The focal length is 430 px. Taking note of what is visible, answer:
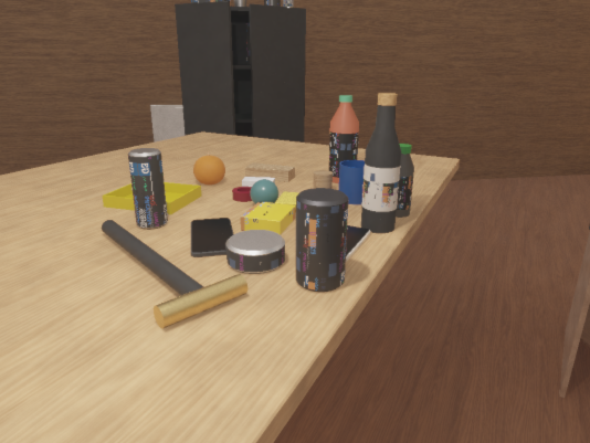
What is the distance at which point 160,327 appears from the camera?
47.6 cm

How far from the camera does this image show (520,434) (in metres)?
1.19

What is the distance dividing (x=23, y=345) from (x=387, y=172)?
0.54m

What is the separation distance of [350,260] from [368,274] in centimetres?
4.9

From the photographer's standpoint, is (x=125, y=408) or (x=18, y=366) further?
(x=18, y=366)

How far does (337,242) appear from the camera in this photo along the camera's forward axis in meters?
0.53

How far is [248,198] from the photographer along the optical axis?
0.89 meters

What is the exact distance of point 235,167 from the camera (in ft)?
3.82

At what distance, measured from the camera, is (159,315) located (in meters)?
0.47

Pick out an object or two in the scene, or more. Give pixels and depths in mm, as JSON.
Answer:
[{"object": "phone", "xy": [210, 236], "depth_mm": 694}, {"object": "hammer", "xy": [176, 281], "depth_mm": 532}, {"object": "block", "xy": [271, 171], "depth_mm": 1033}, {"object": "bottle", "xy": [381, 170], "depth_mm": 693}]

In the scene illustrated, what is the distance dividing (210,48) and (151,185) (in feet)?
3.82

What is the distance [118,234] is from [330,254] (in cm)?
34.5

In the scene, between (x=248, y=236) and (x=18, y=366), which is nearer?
(x=18, y=366)

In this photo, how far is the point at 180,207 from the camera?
0.84m

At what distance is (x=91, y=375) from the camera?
40.9cm

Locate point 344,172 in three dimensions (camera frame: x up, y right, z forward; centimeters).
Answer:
(9.9, 10.1, 86.5)

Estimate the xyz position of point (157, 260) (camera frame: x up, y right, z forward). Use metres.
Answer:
(-0.052, -0.184, 0.578)
